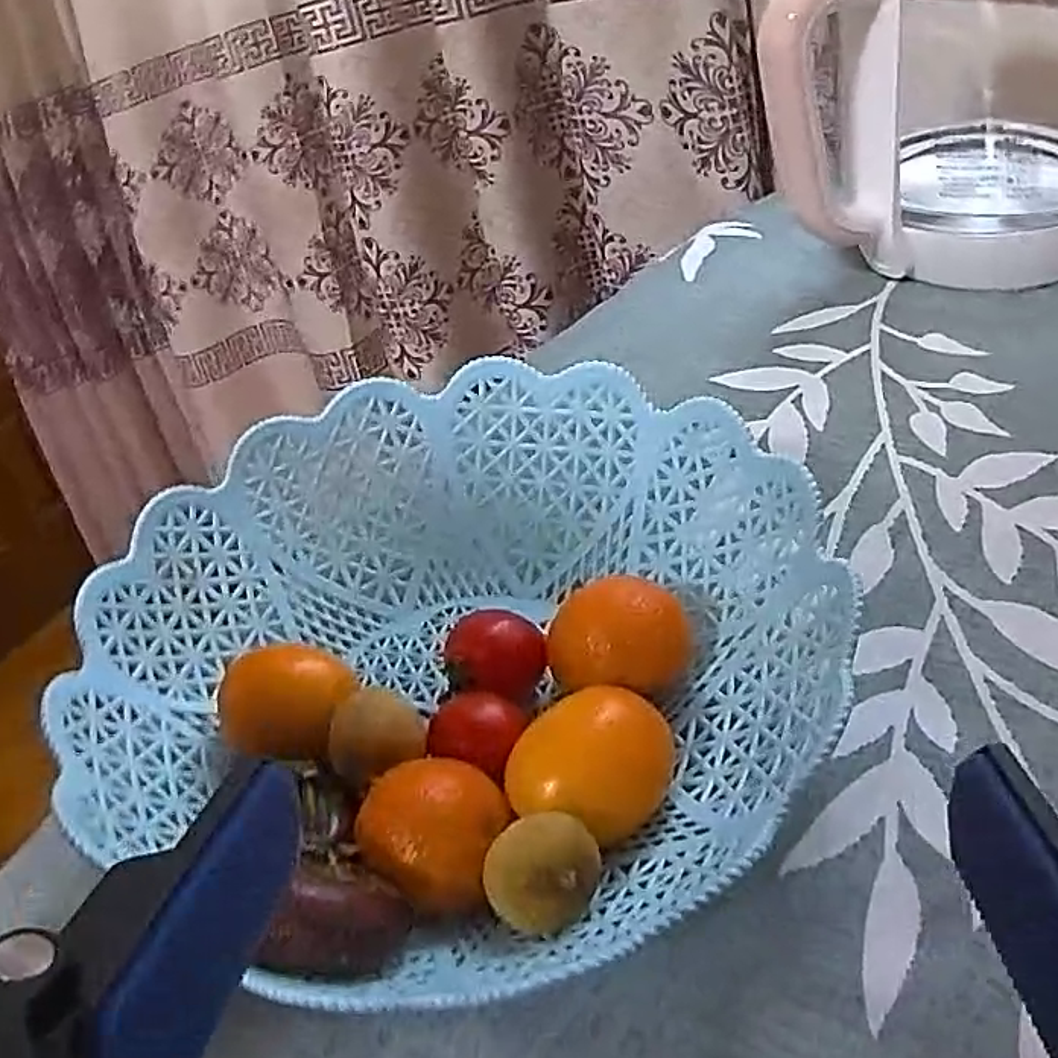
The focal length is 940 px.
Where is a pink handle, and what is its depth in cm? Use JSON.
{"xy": [804, 172], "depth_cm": 39.9}
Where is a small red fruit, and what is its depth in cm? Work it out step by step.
Pixel: (493, 652)
Endpoints: (446, 642), (546, 661)
Apparent span = √((546 − 446)² + (661 − 642)²) = 102 px
True span ≈ 2.8 cm
Depth = focal length × true span ÷ apparent span = 940 × 2.8 ÷ 102 = 25.8 cm
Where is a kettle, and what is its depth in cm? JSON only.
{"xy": [975, 172], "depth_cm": 41.5}
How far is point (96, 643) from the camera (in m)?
0.237
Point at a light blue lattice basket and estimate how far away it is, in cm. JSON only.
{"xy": [348, 528], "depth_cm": 30.9}
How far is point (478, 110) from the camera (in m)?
0.718
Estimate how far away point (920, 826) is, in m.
0.217
